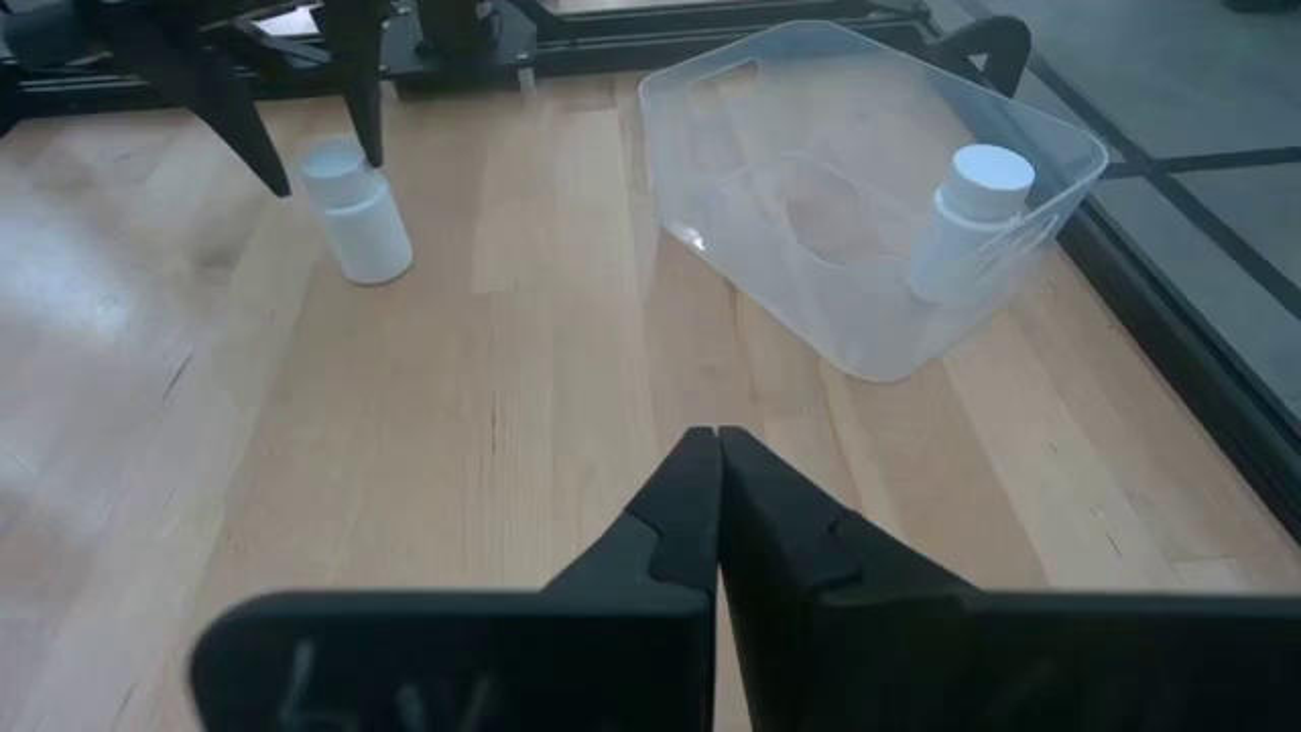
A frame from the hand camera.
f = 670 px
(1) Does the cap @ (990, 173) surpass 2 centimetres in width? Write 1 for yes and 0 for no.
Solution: 1
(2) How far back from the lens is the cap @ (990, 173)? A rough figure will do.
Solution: 30 centimetres
